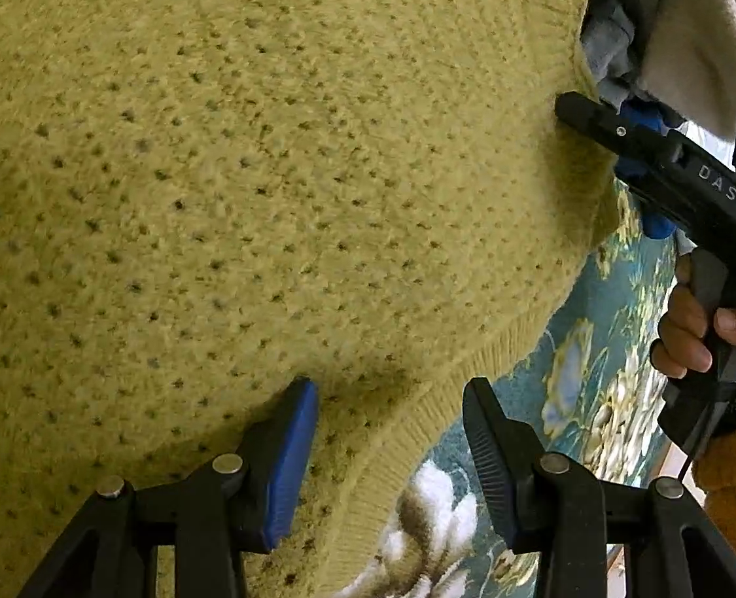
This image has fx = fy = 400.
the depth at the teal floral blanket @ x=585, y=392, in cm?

28.8

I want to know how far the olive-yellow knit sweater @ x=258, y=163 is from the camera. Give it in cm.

9.1

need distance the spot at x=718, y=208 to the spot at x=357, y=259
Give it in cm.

17.0

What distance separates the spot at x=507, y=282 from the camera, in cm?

16.3

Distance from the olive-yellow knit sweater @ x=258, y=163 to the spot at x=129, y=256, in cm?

3.8

